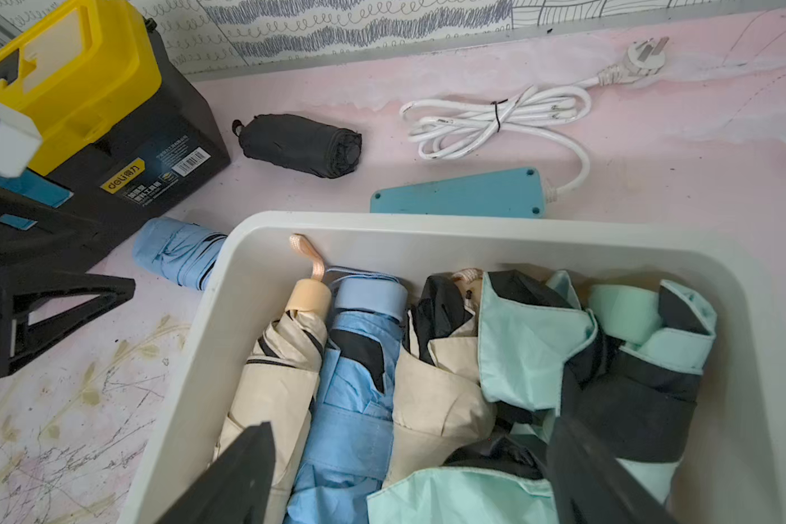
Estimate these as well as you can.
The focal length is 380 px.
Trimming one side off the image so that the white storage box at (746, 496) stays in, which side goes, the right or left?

left

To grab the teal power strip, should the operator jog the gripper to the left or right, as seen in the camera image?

right

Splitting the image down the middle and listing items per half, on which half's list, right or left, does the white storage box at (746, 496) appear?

right

